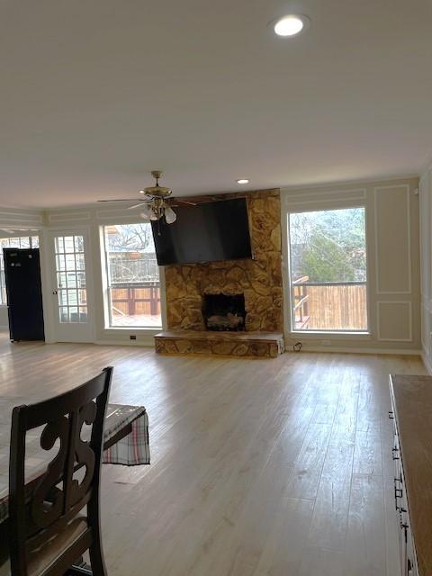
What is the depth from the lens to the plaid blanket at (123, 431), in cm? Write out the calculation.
Opposite edges: (127, 405), (127, 466)
Actual size across the line of sight ≈ 30.5 cm
Size in pixels = 466 - 405 = 61 px
Focal length ≈ 430 px
Depth = focal length · actual size / size in pixels = 430 · 30.5 / 61 = 215.0 cm
